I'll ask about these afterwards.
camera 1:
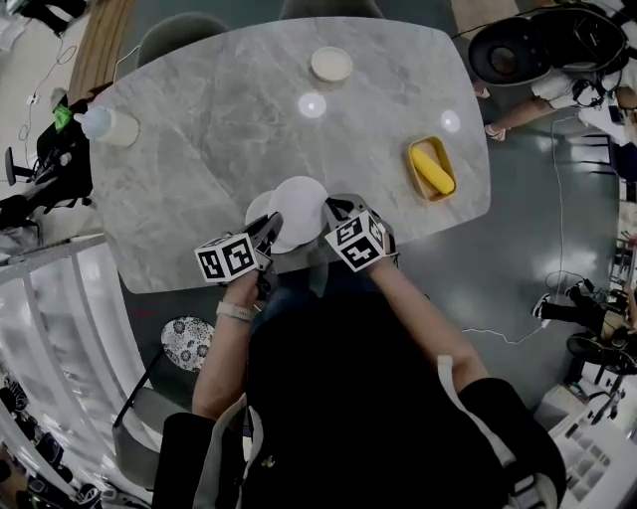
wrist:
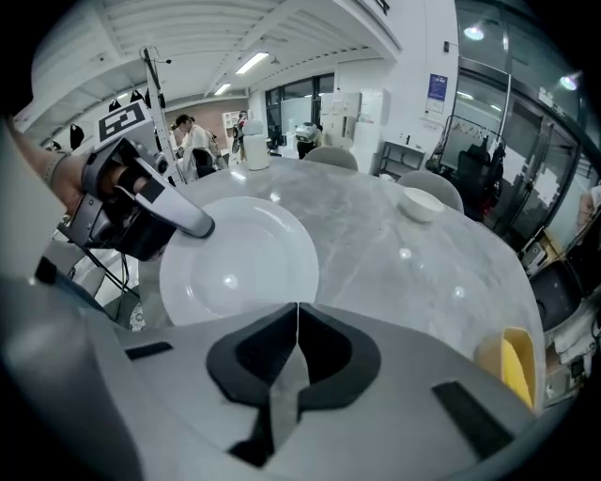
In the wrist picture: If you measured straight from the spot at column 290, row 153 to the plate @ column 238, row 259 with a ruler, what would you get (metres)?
4.92
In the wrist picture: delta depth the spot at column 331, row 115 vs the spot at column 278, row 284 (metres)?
2.28
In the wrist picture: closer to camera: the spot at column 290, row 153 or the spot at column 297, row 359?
spot at column 297, row 359
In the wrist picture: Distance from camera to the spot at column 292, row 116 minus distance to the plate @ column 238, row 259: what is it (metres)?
3.58
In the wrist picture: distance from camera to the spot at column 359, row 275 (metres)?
0.18
